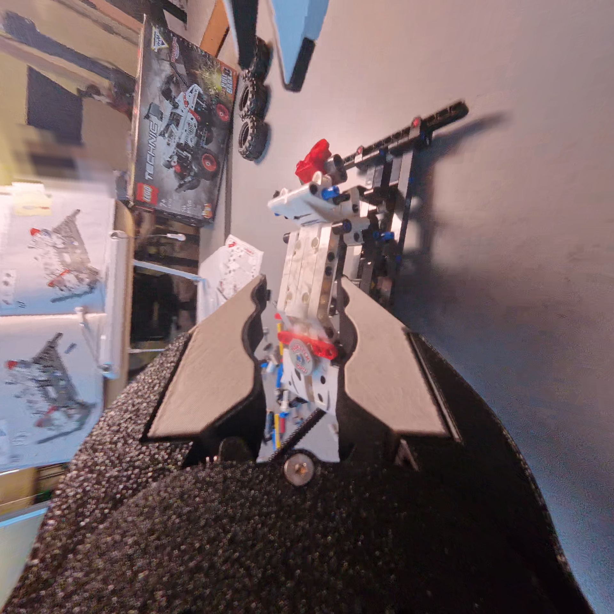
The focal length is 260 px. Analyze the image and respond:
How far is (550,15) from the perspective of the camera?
0.440ft

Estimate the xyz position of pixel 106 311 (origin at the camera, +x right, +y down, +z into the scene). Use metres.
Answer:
(-0.276, 0.006, 0.355)

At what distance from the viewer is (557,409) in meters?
0.128

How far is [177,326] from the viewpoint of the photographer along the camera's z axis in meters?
2.299

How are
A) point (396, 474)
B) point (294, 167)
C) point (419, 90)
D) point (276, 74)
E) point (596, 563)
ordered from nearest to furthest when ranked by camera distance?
point (396, 474)
point (596, 563)
point (419, 90)
point (294, 167)
point (276, 74)

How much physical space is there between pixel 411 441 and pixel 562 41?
208mm

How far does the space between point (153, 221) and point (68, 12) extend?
3974mm

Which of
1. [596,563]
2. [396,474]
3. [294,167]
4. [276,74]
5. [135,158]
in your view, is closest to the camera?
[396,474]

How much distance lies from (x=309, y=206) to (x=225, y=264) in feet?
1.116

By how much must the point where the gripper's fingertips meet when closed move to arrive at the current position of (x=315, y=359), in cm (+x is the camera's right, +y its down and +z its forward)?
(0.5, 4.6, 0.5)

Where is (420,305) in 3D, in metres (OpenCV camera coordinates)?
(0.082, -0.001, 0.185)

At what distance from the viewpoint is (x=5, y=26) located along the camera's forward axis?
387mm

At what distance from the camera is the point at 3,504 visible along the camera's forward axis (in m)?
2.779

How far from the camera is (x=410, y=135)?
16.5cm

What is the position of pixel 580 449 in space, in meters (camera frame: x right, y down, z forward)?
(0.129, 0.067, 0.122)

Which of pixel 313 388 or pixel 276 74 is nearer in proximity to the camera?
pixel 313 388

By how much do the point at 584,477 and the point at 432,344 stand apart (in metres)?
0.090

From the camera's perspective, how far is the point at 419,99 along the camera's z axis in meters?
0.190

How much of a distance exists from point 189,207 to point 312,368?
1.538 ft

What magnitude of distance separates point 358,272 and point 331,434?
166mm

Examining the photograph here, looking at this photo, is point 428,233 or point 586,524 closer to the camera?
point 586,524

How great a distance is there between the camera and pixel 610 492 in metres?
0.114

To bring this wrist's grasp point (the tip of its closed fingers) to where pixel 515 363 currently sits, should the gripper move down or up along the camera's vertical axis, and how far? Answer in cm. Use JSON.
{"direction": "down", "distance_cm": 4.5}

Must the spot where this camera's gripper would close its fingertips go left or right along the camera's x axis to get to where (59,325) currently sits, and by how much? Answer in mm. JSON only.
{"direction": "left", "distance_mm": 337}

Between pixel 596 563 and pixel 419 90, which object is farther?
pixel 419 90

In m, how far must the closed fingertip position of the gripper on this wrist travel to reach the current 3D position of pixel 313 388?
0.067

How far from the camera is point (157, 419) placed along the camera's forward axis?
0.214 feet
